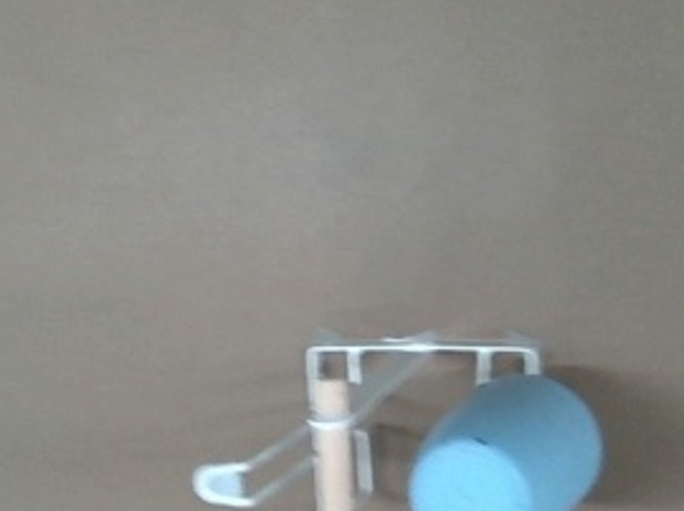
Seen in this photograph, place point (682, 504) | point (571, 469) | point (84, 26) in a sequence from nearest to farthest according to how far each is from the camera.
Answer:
point (571, 469)
point (682, 504)
point (84, 26)

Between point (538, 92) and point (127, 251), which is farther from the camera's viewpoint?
point (127, 251)

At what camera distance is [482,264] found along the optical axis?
0.56m

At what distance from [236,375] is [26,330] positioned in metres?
0.16

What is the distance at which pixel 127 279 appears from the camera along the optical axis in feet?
2.08

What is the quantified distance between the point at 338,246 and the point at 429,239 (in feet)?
0.18

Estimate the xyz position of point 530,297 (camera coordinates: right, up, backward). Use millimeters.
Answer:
(104, -25, -556)

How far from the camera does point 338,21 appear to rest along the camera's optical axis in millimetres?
577

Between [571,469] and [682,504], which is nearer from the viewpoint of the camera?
[571,469]

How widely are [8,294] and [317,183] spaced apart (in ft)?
0.77

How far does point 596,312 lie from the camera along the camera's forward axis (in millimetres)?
546

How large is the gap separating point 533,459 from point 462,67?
23.5cm

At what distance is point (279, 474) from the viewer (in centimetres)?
61.3

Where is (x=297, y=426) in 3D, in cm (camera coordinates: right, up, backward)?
(-2.8, -10.7, -60.6)

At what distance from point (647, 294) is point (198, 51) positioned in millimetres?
294

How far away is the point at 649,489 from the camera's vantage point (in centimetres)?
54.3

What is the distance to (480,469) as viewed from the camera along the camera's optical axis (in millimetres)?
406

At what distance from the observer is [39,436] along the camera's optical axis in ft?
2.18

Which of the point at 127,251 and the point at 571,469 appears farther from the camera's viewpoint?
the point at 127,251

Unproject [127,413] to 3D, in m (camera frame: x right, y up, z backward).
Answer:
(-0.143, -0.106, -0.641)

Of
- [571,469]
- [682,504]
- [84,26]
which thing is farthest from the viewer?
[84,26]

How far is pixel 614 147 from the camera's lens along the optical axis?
537 millimetres

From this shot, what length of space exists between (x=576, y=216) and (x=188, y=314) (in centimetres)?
24.3
